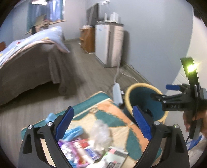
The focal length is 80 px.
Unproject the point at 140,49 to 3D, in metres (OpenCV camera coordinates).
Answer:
(0.402, -0.391, 0.741)

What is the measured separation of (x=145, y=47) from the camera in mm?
665

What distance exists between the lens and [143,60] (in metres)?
0.761

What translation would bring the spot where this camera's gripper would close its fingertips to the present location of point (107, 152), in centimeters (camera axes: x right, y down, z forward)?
(1.3, 18.2, 5.8)

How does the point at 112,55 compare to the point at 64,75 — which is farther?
the point at 112,55

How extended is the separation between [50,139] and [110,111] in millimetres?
302

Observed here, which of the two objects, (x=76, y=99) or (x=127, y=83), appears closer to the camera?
(x=76, y=99)

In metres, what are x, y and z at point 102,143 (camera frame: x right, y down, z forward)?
(-0.004, 0.188, 0.208)

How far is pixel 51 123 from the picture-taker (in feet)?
0.208

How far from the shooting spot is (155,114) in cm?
40.9

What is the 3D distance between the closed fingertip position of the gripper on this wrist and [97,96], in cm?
25.6

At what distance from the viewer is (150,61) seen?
2.220ft

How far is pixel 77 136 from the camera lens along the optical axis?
22.2 cm

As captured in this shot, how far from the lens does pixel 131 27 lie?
712 millimetres

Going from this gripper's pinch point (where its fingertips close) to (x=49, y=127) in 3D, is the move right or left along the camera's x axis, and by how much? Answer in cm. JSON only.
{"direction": "left", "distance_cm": 5.4}

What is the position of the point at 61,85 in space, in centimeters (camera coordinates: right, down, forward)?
(-37.4, 0.6, 63.9)

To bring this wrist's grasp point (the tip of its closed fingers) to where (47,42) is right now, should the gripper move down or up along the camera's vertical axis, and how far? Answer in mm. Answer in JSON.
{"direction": "up", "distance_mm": 361}

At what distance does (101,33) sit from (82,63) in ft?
1.675

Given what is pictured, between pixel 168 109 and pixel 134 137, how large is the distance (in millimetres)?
198

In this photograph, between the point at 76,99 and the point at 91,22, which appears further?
the point at 91,22

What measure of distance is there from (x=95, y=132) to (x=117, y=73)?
828 millimetres

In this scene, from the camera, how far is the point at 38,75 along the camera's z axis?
0.488 meters

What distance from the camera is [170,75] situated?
19.86 inches

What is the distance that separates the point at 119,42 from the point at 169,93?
78.9 centimetres

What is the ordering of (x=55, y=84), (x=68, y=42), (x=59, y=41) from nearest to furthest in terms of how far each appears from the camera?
(x=59, y=41) < (x=55, y=84) < (x=68, y=42)

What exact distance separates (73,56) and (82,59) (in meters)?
0.292

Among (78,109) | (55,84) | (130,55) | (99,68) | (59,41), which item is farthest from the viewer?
(99,68)
